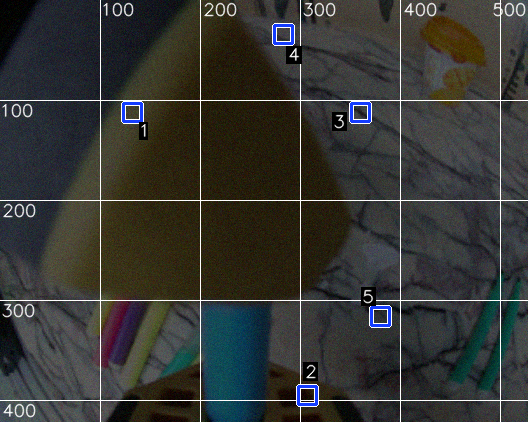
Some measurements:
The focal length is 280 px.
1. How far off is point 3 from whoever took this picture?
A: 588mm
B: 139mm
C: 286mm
C
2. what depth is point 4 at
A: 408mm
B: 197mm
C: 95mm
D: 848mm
A
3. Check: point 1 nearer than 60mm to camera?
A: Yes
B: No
A
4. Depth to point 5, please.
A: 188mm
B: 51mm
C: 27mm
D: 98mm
A
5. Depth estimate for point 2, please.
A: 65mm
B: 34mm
A
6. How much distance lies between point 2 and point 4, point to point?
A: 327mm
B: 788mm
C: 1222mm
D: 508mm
D
